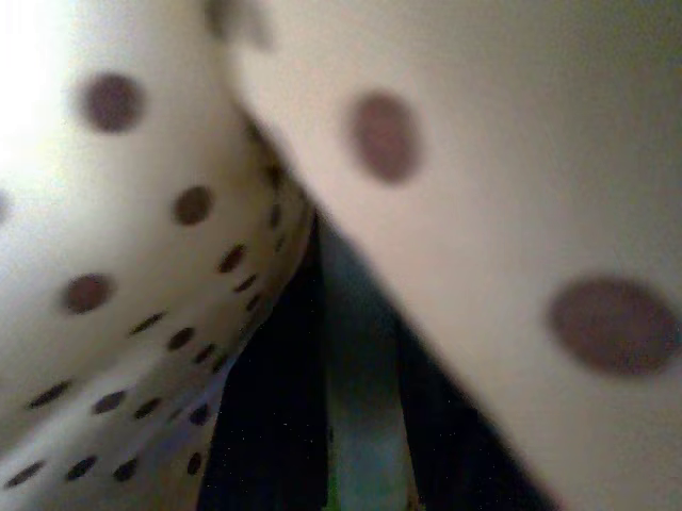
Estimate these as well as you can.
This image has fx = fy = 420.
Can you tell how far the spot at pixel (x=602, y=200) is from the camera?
1.8 in
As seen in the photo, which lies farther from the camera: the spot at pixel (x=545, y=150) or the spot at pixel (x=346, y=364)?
the spot at pixel (x=346, y=364)
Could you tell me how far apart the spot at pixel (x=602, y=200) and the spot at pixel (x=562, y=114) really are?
0.4 in
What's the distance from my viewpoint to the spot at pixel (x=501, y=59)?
1.8 in
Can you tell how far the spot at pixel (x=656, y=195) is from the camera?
1.8 in
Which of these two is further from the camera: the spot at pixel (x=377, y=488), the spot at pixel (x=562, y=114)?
the spot at pixel (x=377, y=488)
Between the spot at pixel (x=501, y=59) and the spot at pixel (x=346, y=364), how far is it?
2.2 in
